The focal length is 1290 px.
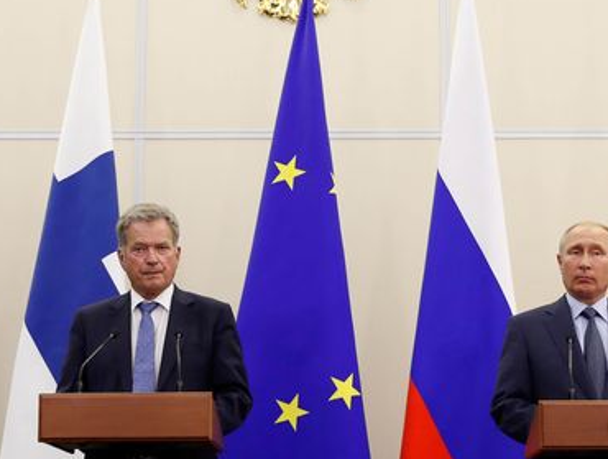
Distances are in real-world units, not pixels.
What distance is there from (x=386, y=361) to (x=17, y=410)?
4.43 feet

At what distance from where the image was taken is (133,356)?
3.21 m

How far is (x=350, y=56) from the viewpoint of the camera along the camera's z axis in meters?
4.98

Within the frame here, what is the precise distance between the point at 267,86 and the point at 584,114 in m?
1.20

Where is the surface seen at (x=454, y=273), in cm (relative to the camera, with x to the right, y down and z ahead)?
(50, 15, 430)

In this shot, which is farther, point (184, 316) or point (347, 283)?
point (347, 283)

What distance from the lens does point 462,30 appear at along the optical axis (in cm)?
453

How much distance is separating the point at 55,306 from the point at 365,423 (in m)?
1.13

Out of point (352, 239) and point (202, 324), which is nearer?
point (202, 324)

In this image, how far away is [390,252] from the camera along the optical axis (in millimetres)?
4807

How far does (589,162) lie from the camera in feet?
16.0

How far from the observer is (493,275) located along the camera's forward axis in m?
4.28

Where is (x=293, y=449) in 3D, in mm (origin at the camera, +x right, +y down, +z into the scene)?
(-35, 716, 4161)

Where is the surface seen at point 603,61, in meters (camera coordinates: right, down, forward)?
(1.14, -0.63, 4.96)

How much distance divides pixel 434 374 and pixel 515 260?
29.7 inches

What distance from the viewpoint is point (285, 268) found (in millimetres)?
4283

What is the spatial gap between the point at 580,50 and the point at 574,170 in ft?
1.54

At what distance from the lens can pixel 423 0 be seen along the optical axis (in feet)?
16.4

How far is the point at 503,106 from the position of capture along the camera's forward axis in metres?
4.94

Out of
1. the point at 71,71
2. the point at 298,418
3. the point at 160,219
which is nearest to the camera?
the point at 160,219

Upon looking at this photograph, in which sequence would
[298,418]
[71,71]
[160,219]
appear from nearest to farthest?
[160,219], [298,418], [71,71]

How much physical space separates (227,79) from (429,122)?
2.57ft

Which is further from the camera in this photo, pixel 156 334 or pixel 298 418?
pixel 298 418
